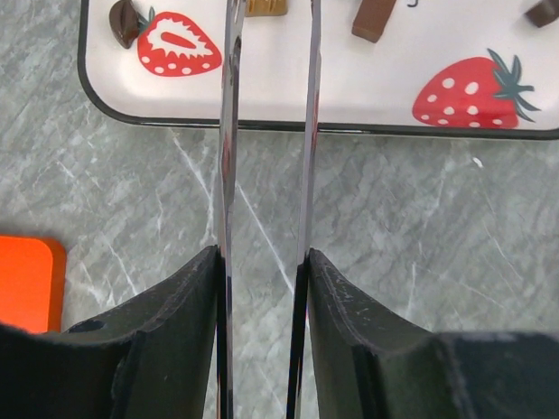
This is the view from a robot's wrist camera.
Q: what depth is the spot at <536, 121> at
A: Approx. 262 mm.
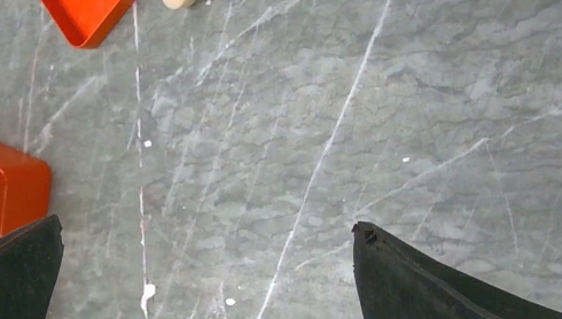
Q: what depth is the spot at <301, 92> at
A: Approx. 344 mm.
